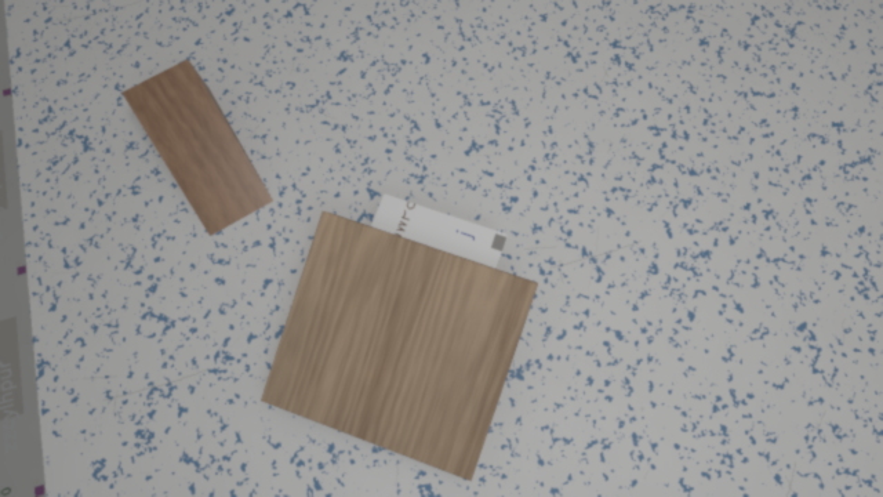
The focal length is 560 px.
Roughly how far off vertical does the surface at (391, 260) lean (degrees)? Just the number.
73
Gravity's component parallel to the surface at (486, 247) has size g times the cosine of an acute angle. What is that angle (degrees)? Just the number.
90
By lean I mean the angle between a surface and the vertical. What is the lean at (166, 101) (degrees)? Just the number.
71
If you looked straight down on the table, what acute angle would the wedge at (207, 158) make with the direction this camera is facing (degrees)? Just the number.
29
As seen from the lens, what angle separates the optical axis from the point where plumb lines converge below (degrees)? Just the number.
17
